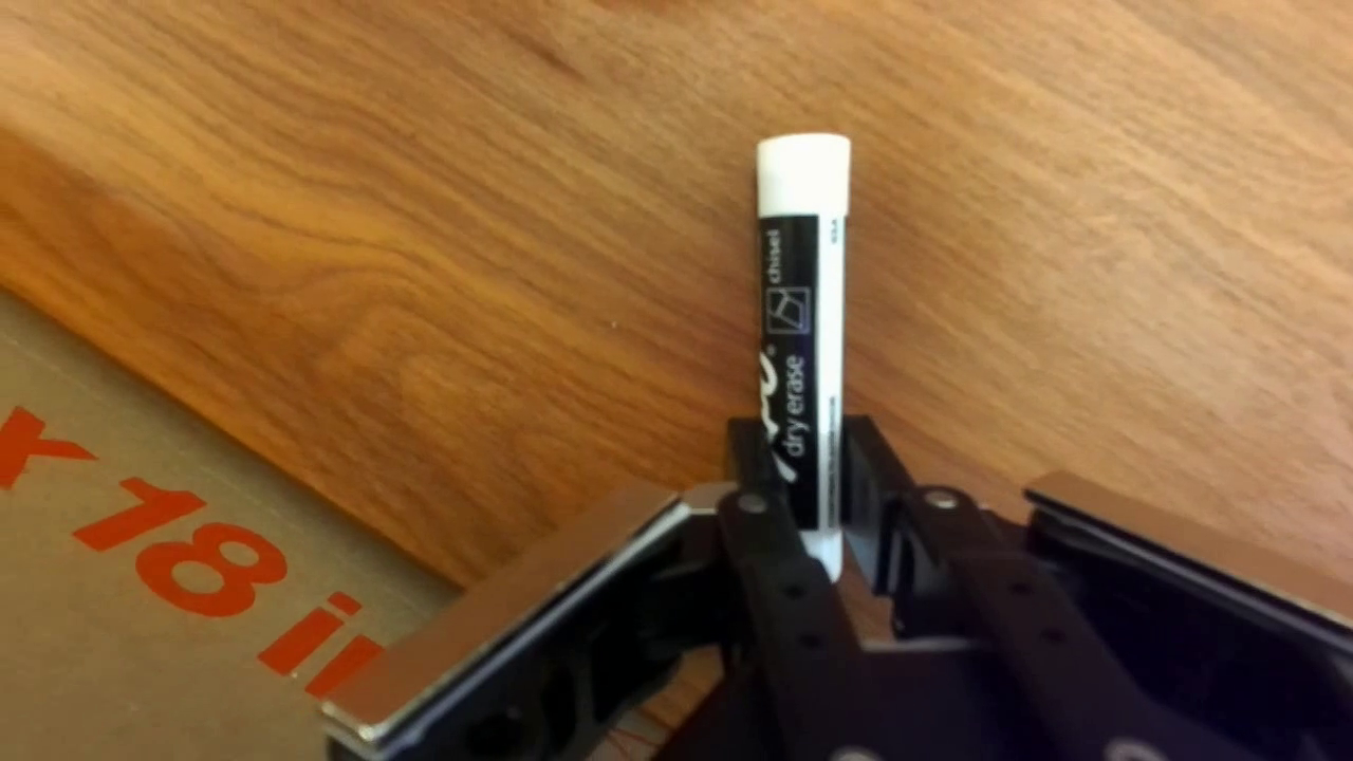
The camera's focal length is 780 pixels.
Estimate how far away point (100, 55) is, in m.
0.183
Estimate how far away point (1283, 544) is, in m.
0.177
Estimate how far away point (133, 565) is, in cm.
15.4
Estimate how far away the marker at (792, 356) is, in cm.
16.2
